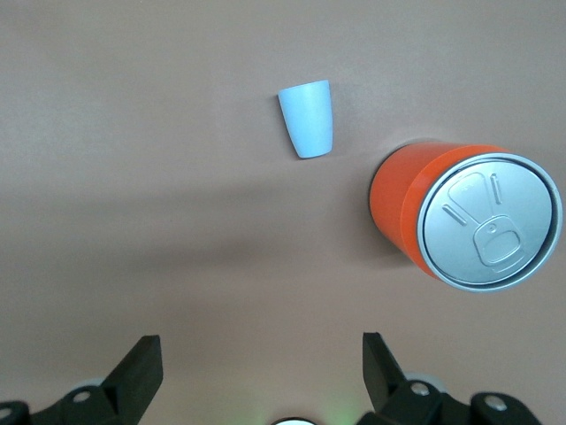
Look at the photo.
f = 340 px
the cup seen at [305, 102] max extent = 0.109 metres
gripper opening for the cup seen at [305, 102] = 0.070 metres
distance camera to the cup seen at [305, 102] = 0.501 metres
